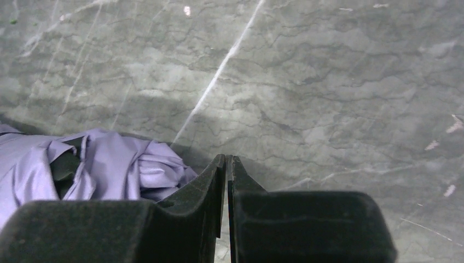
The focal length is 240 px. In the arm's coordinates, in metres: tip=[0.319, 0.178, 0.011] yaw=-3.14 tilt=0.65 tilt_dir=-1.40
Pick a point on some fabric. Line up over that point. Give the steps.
Fabric: at (97, 164)
Spot straight below the gripper: (228, 157)
Error right in the image ≈ -0.055 m
Error up in the image ≈ 0.011 m (as if seen from straight overhead; perspective puts the point's pixel below the landing spot)
Image right, in the arm's axes = (cos(yaw), sin(yaw)) = (cos(-3.14), sin(-3.14)) = (-1.000, -0.002)
Image up, in the arm's axes = (-sin(yaw), cos(yaw)) = (0.002, -1.000)
Move = error right × image right + error up × image up = -0.055 × (-1.000, -0.002) + 0.011 × (0.002, -1.000) = (0.055, -0.011) m
Target = tip + move = (0.319, 0.178) + (0.055, -0.011) = (0.374, 0.167) m
Length of the move = √(0.055² + (-0.011)²) = 0.056 m
Lined up to begin with (within 0.02 m)? 0.056 ≥ 0.02, so no
